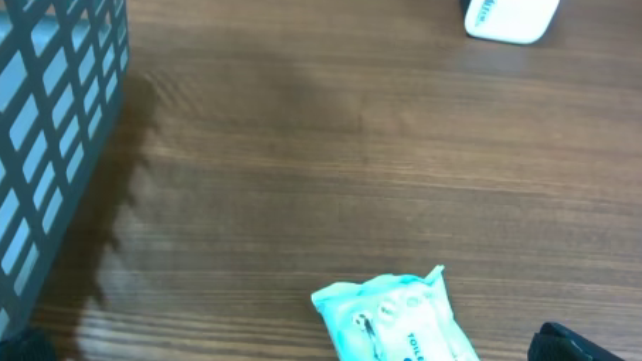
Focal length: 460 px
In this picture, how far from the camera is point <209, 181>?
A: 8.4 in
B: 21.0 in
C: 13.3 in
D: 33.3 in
C
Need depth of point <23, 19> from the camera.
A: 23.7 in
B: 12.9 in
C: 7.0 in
C
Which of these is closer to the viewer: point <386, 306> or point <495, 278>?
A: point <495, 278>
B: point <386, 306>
B
